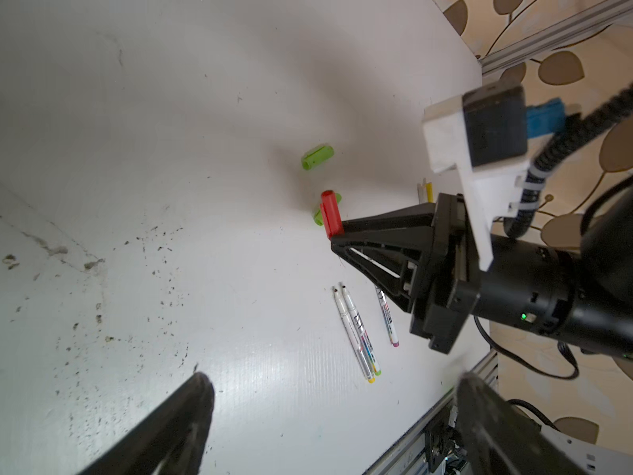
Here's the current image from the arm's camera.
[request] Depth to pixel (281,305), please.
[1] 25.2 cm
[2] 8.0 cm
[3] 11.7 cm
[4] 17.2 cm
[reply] [1] 25.2 cm
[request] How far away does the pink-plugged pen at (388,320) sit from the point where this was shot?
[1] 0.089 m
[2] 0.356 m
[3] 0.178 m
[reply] [2] 0.356 m
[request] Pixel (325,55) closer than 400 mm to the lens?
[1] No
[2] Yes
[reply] [2] Yes
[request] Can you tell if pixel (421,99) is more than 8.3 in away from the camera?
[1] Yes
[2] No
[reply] [1] Yes
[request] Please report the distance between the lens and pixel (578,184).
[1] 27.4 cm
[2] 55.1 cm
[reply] [2] 55.1 cm
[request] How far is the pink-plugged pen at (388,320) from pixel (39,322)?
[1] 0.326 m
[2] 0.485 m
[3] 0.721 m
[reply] [1] 0.326 m
